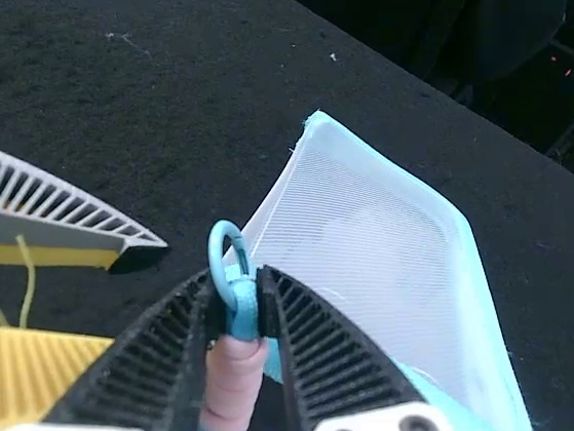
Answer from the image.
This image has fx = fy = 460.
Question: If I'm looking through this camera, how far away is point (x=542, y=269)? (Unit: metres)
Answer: Roughly 0.325 m.

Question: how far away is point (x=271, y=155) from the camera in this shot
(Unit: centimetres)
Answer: It's 33.5 cm away.

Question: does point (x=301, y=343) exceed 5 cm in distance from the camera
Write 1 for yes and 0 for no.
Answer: 1

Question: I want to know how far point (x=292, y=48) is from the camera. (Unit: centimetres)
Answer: Close to 44.4 cm.

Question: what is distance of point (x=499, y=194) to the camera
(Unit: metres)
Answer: About 0.371 m from the camera.

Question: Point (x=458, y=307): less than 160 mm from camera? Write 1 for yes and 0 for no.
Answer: 0

